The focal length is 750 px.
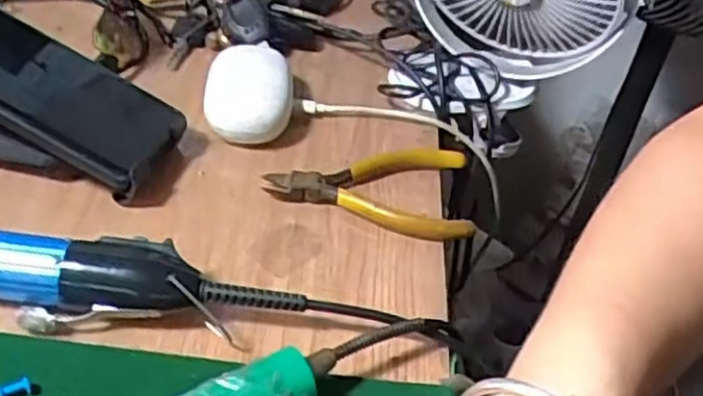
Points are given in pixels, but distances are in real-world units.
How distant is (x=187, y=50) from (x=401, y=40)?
0.163 metres

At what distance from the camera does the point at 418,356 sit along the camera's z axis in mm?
352

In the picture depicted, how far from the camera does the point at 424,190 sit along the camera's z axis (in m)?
0.449

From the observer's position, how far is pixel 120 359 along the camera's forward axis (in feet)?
1.086

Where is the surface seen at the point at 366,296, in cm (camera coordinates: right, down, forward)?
(0.8, 4.9, 37.5)

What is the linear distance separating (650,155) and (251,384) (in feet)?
0.617

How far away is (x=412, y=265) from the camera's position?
405mm

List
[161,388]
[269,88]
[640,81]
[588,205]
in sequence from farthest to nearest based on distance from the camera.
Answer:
[588,205] > [640,81] > [269,88] > [161,388]

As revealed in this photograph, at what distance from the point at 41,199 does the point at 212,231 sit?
0.097m

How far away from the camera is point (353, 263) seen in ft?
1.305

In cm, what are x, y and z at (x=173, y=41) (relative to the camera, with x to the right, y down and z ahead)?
(-13.5, -11.9, 56.8)

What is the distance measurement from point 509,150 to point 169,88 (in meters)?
0.255

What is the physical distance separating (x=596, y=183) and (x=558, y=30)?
0.729 metres

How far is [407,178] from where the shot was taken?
458 millimetres

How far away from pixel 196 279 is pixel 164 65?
0.843 feet

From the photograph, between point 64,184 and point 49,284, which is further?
point 64,184

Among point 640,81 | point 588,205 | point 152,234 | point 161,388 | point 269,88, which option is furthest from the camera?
point 588,205

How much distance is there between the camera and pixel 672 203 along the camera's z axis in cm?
27.8

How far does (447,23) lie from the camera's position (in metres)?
0.576

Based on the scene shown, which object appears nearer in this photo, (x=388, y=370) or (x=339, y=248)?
(x=388, y=370)

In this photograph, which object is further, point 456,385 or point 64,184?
point 64,184

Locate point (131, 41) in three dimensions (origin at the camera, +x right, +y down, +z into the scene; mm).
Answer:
(-162, -115, 549)

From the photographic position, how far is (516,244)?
1.572 metres
